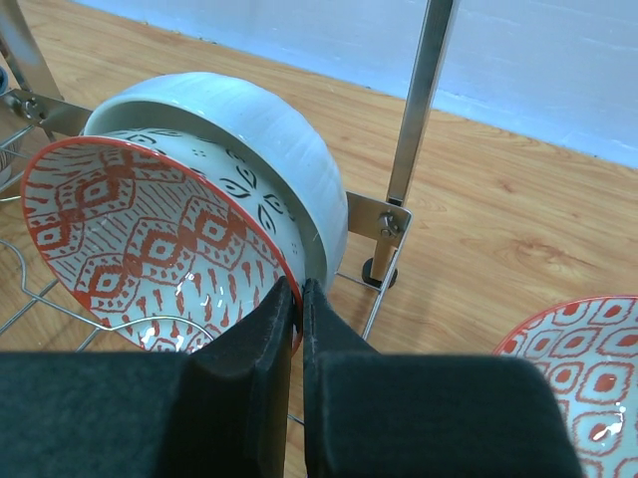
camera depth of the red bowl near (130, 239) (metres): 0.177
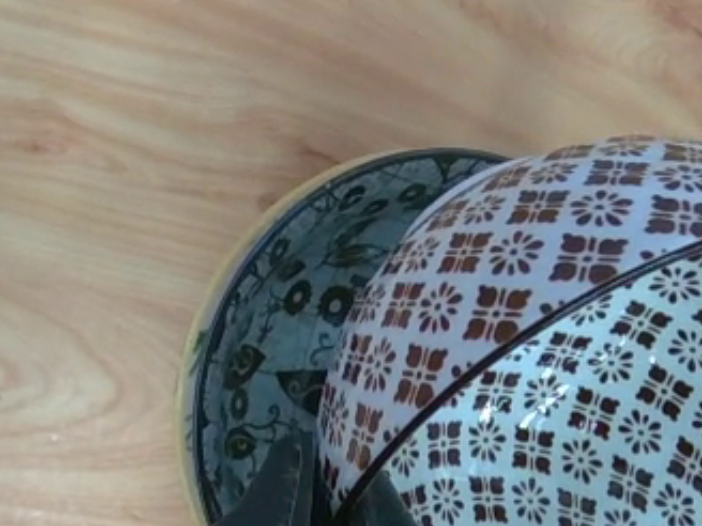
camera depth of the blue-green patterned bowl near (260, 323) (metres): 0.195
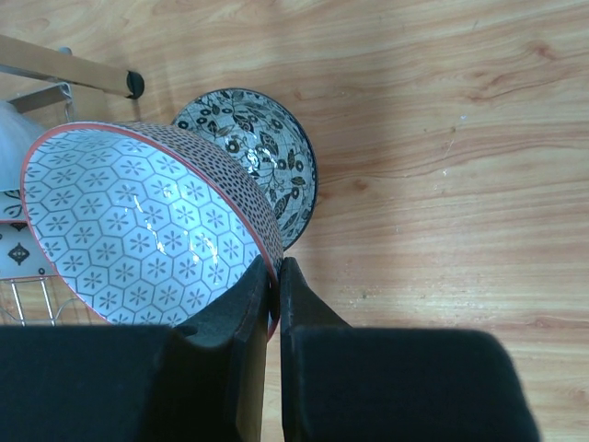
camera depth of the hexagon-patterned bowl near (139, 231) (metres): 0.173
